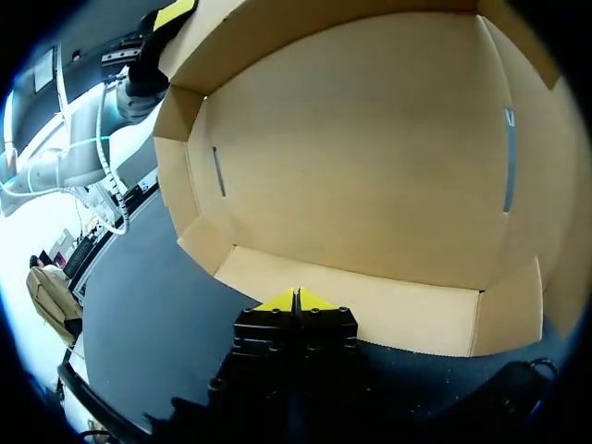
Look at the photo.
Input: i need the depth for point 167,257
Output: About 200 millimeters from the camera.
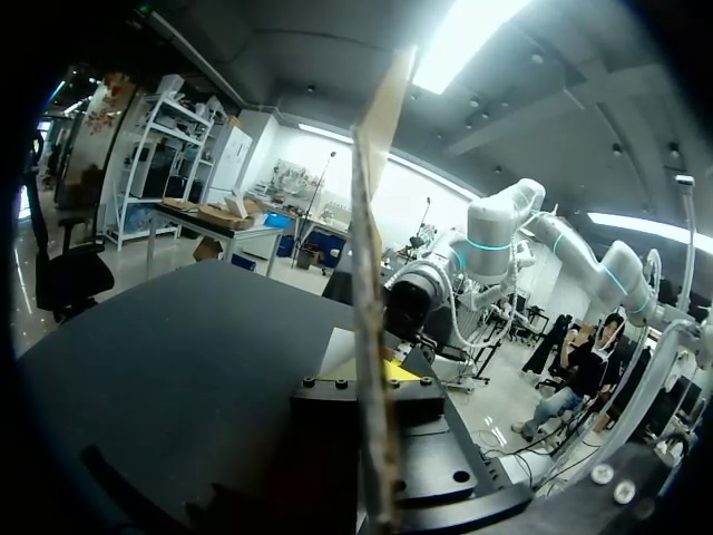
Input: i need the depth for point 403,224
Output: About 4679 millimeters from the camera.
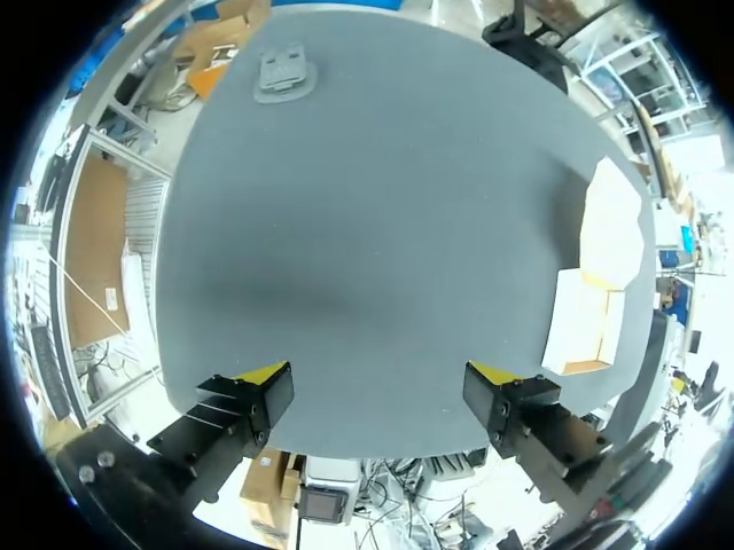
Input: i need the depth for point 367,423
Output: About 247 millimeters from the camera.
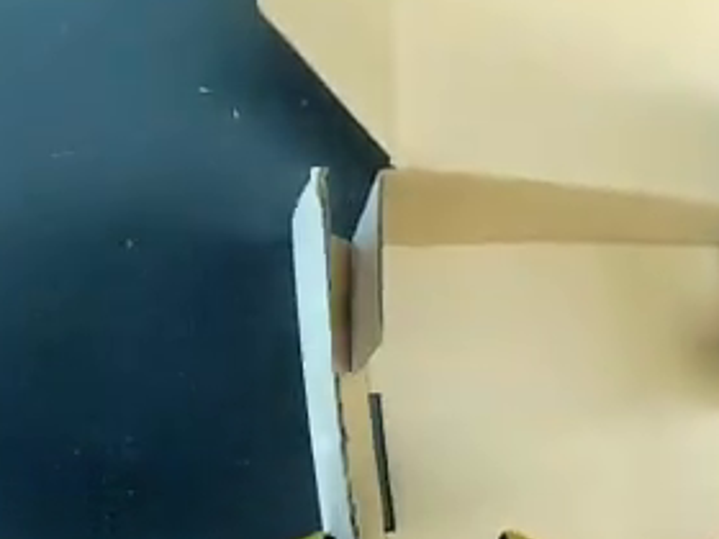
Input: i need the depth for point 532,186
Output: About 144 millimeters from the camera.
